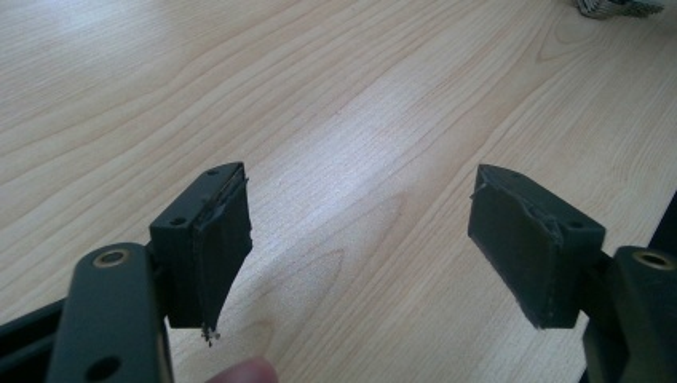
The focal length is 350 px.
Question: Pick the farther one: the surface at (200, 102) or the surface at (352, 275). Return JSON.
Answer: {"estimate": "surface at (200, 102)"}

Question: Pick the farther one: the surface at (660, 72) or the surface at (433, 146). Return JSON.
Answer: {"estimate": "surface at (660, 72)"}

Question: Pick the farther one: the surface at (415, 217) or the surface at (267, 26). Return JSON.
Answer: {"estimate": "surface at (267, 26)"}

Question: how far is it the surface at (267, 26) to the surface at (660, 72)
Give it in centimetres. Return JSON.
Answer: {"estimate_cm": 25.5}

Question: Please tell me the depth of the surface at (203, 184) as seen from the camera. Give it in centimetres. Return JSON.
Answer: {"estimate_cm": 9.2}

